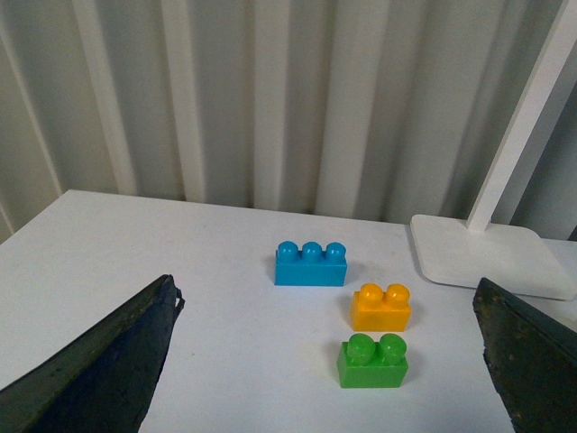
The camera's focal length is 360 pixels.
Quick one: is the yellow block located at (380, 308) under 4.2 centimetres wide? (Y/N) N
